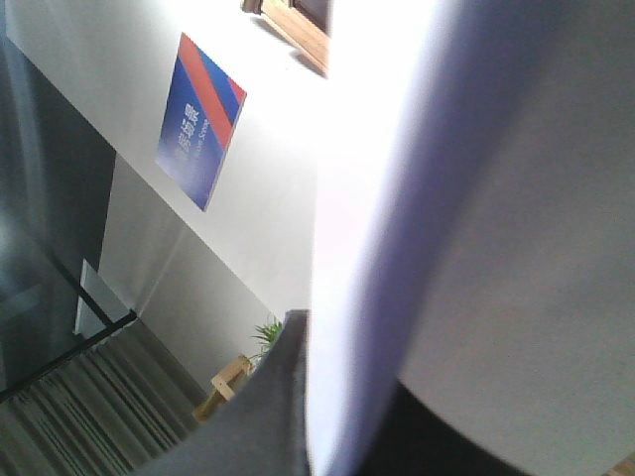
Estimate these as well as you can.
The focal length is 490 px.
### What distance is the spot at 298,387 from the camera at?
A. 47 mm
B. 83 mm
B.

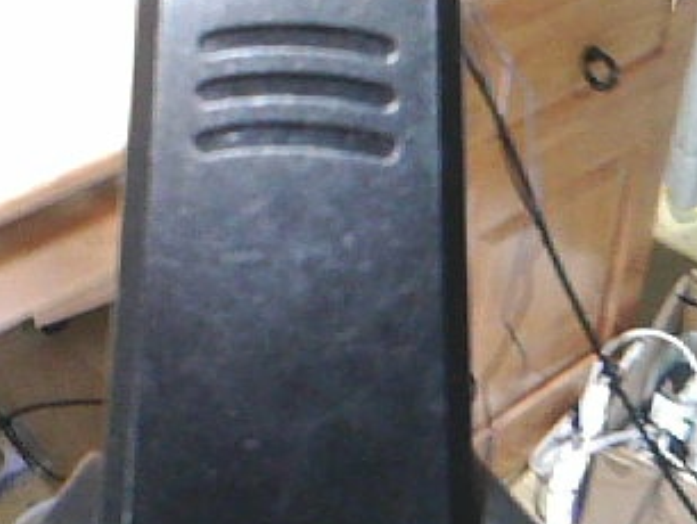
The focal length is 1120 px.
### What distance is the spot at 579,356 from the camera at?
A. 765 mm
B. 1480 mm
B.

